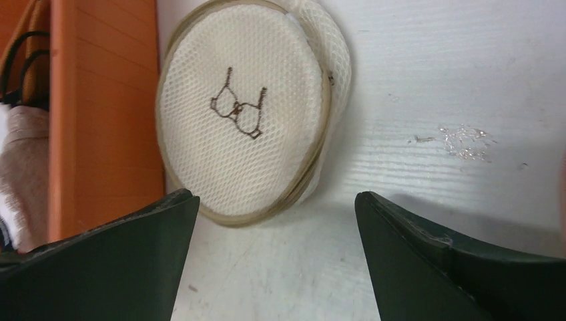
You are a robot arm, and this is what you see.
Input: Roughly how far is point (x=23, y=134) from point (x=60, y=215) in the actual scene? Give it in mm. Answer in JSON.
Output: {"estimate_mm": 99}
Input: Quick one: point (x=344, y=97) or point (x=551, y=218), which is farther out from the camera? Answer in JSON.
Output: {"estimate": "point (x=344, y=97)"}
Input: Please tell me the depth of point (x=23, y=134) as seen from the camera. Give it in mm. Answer in JSON.
Output: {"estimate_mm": 232}
Input: How much further away from here is point (x=186, y=95) than point (x=499, y=185)? Give it in mm. Answer in JSON.
Output: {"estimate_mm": 95}
Input: how far apart point (x=186, y=95) and point (x=239, y=195)
Give it in mm. Answer in JSON.
Output: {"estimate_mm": 98}
Input: Give the depth of point (x=239, y=195) relative to the camera. Give it in mm. Answer in JSON.
Output: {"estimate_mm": 202}
Input: How far is point (x=60, y=215) from me, looking through this camera? Give it in mm. Answer in JSON.
Output: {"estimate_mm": 184}
